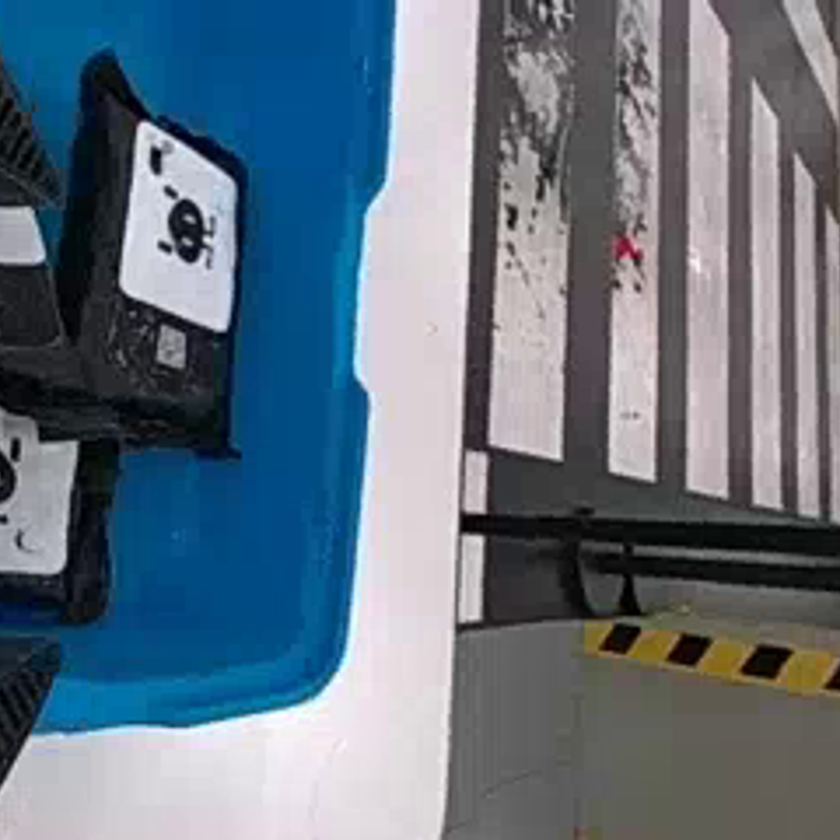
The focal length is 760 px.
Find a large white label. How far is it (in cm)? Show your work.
Position in the image: (180, 260)
Edge pixels: (174, 312), (192, 148)
Span in pixels = sqrt((192 - 174)^2 + (312 - 148)^2) = 165 px
Real span ≈ 6.5 cm
Depth = focal length * real span / span in pixels = 760 * 6.5 / 165 = 29.9 cm
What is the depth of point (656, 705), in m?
2.039
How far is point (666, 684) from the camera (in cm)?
203.5
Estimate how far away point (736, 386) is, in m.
3.479
